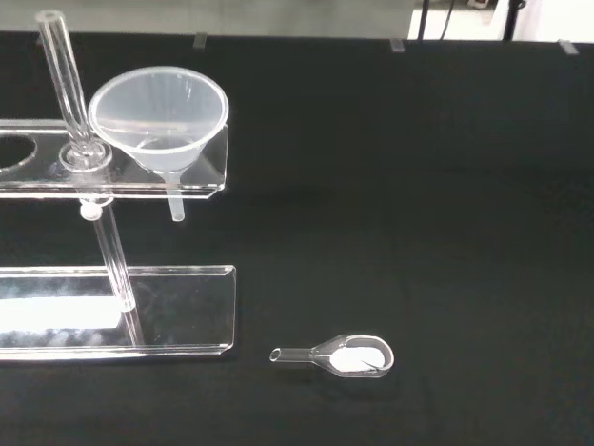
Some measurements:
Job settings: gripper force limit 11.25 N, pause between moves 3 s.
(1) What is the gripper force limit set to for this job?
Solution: The gripper force limit is set to 11.25 N.
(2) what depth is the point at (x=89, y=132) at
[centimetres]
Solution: 40.7 cm
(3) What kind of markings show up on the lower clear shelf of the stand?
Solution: It has a bright white glare with cloudy, smudgy reflections around it.
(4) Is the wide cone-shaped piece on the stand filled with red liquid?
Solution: No, there is no red liquid in it.
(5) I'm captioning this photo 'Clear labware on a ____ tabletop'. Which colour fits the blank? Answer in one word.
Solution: Black
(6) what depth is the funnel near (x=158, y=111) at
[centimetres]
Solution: 42.2 cm
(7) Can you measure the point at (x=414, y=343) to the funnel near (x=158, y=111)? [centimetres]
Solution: 30.2 cm
